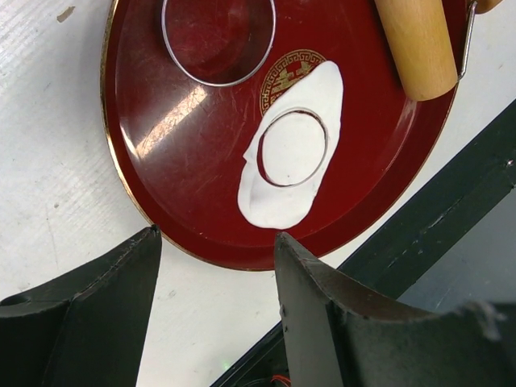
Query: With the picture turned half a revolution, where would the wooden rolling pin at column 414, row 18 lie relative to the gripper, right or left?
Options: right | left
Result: left
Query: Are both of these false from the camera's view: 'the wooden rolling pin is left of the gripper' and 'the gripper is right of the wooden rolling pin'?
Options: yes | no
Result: yes
